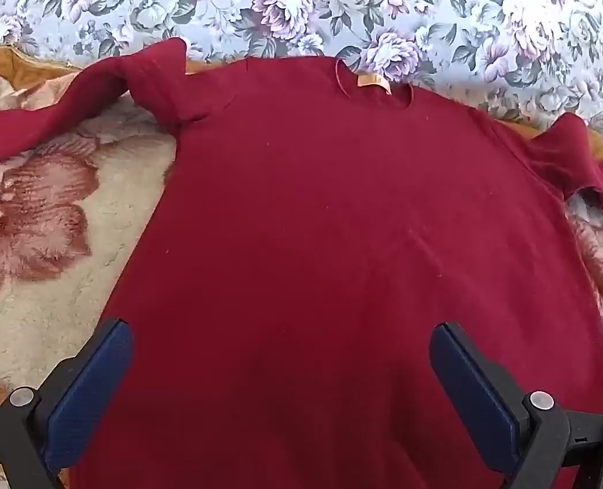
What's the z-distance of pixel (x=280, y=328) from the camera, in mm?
180

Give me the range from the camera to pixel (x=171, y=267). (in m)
0.192

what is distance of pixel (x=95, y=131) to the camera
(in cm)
28.1

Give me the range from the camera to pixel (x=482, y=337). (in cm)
19.2

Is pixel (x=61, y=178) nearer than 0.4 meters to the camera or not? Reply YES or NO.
YES

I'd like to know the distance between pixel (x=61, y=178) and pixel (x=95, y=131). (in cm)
7.4

